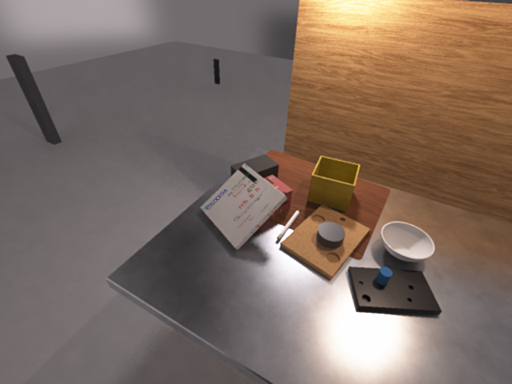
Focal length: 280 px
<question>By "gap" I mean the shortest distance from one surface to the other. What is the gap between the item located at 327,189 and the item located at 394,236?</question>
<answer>approximately 9.2 centimetres</answer>
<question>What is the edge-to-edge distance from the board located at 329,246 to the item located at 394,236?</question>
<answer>approximately 3.1 centimetres</answer>
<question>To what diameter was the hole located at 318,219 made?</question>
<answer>approximately 2.9 centimetres</answer>
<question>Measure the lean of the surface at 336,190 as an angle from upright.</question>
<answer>approximately 0°</answer>
